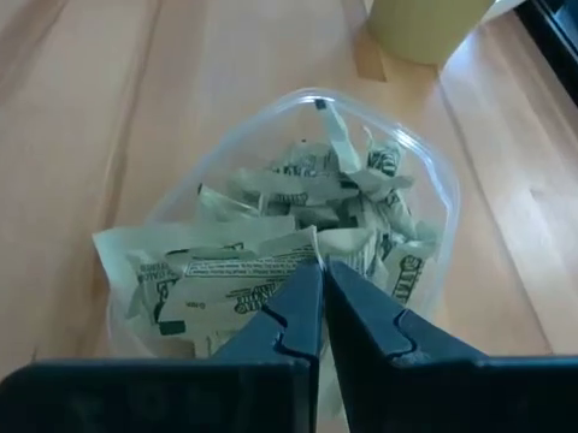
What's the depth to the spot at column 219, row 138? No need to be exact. ~22 centimeters
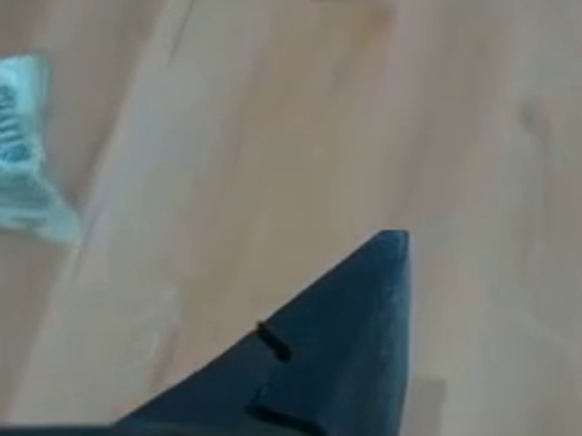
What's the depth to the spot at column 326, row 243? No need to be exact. ~26 centimeters
